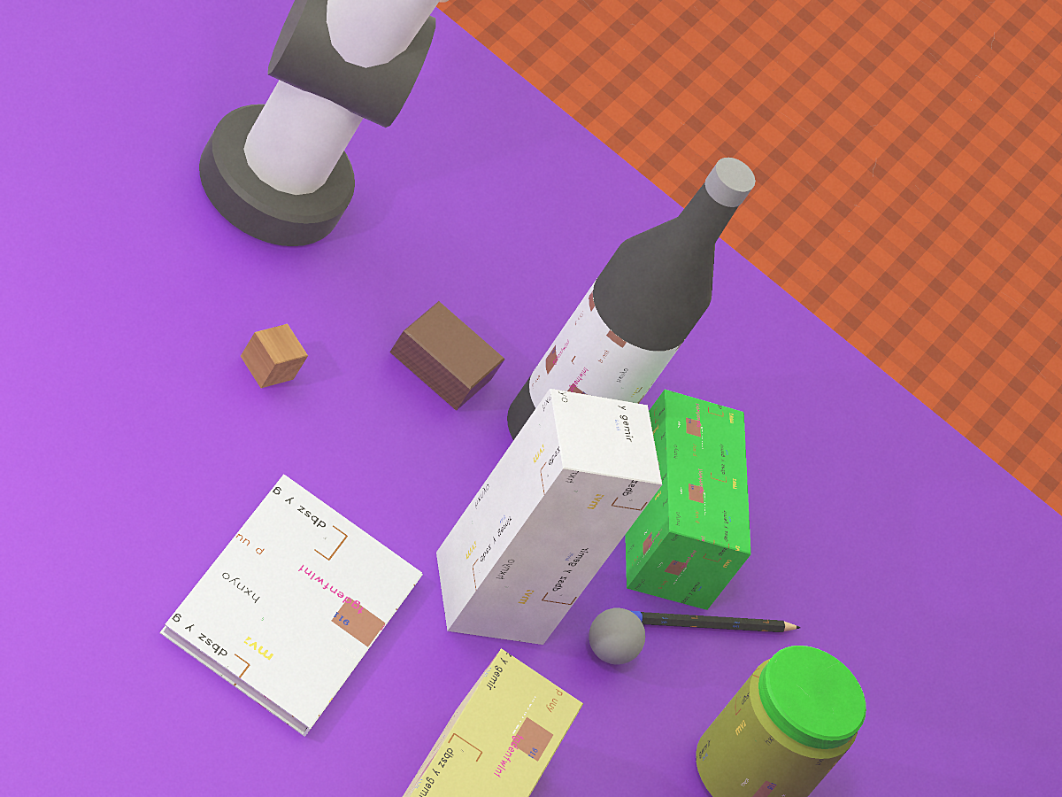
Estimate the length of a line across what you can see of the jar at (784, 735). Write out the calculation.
Real span: about 8.2 cm
Endpoints: (735, 695), (828, 771)
Span in pixels = sqrt((828 - 735)^2 + (771 - 695)^2) = 120 px
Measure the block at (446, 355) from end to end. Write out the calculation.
Real span: about 6.9 cm
Endpoints: (411, 324), (482, 386)
Span in pixels = sqrt((482 - 411)^2 + (386 - 324)^2) = 94 px
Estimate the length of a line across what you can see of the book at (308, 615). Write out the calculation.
Real span: about 11.9 cm
Endpoints: (221, 552), (363, 655)
Span in pixels = sqrt((363 - 221)^2 + (655 - 552)^2) = 175 px
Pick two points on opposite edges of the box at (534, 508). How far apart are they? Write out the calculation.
Real span: about 9.9 cm
Endpoints: (489, 477), (606, 559)
Span in pixels = sqrt((606 - 489)^2 + (559 - 477)^2) = 143 px
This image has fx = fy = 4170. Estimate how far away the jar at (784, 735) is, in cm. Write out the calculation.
Depth = focal length * real span / span in pixels = 4170 * 8.2 / 120 = 284.9 cm
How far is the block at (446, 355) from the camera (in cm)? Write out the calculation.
Depth = focal length * real span / span in pixels = 4170 * 6.9 / 94 = 306.1 cm
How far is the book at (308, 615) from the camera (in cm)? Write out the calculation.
Depth = focal length * real span / span in pixels = 4170 * 11.9 / 175 = 283.6 cm
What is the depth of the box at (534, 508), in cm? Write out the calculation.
Depth = focal length * real span / span in pixels = 4170 * 9.9 / 143 = 288.7 cm
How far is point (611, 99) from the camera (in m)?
4.508
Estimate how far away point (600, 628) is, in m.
2.917
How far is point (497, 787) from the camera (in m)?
2.726
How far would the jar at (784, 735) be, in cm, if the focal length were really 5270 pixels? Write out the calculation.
Depth = focal length * real span / span in pixels = 5270 * 8.2 / 120 = 360.1 cm
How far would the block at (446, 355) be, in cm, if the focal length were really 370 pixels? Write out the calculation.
Depth = focal length * real span / span in pixels = 370 * 6.9 / 94 = 27.2 cm
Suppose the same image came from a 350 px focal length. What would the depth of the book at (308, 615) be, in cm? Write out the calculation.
Depth = focal length * real span / span in pixels = 350 * 11.9 / 175 = 23.8 cm
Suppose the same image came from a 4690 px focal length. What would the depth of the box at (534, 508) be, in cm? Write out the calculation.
Depth = focal length * real span / span in pixels = 4690 * 9.9 / 143 = 324.7 cm
